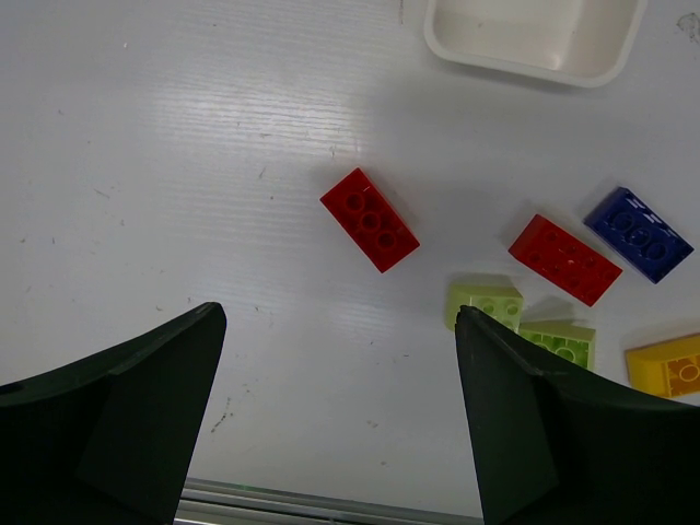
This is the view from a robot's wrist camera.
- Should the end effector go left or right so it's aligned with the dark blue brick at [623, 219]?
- Right
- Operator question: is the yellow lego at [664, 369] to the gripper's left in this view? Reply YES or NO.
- NO
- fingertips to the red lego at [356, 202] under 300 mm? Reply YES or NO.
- YES
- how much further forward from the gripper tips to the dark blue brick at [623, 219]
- 11.9 cm
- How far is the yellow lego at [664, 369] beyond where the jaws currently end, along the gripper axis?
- 5.2 cm
